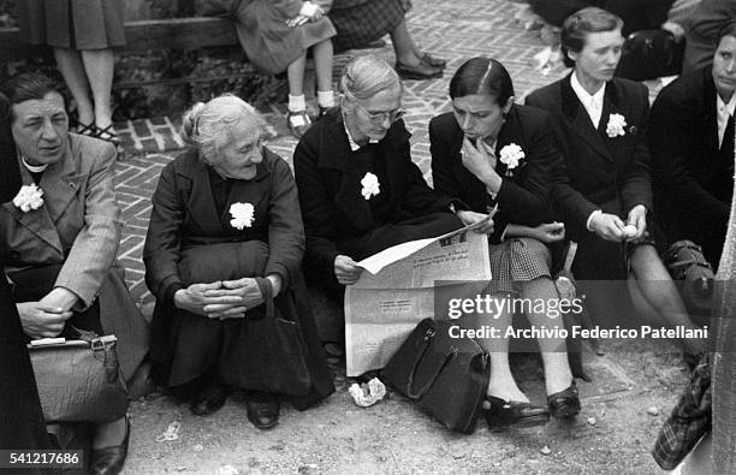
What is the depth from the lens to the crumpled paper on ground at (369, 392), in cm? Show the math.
Opposite edges: (350, 397), (386, 388)
Physical size across the view ≈ 16.3 cm
Size in the image = √((386 − 350)² + (397 − 388)²) = 37 px
Focal length ≈ 950 px
Depth = focal length × physical size / size in the image = 950 × 16.3 / 37 = 418.5 cm
